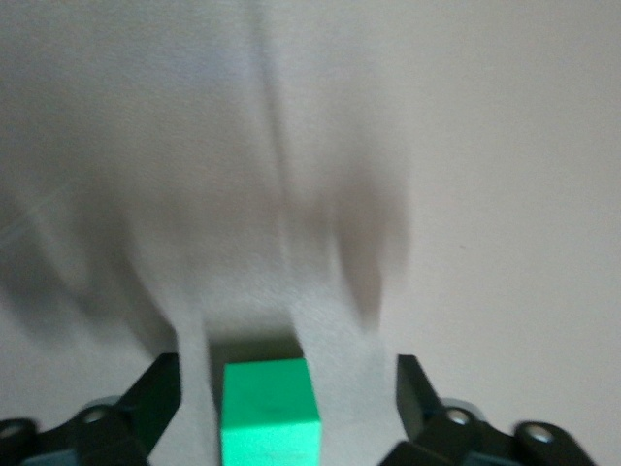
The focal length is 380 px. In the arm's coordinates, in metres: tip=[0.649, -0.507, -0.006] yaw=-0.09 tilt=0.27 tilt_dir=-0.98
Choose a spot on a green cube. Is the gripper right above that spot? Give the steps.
Green cube: pixel (269, 412)
Where the gripper would land: (289, 379)
Error right in the picture ≈ -0.010 m
Error up in the picture ≈ 0.009 m, after correcting for the viewing angle (in raw pixels, the point is below the landing spot)
Picture right, in the arm's axes = (cos(yaw), sin(yaw)) = (cos(-0.09), sin(-0.09)) = (0.996, -0.090)
Picture up, in the arm's axes = (-sin(yaw), cos(yaw)) = (0.090, 0.996)
Move = error right × picture right + error up × picture up = -0.010 × (0.996, -0.090) + 0.009 × (0.090, 0.996) = (-0.009, 0.010) m
Target = tip + move = (0.649, -0.507) + (-0.009, 0.010) = (0.640, -0.497) m
Length of the move = √((-0.009)² + 0.010²) = 0.013 m
Lined up (within 0.02 m)? 0.013 < 0.02, so yes
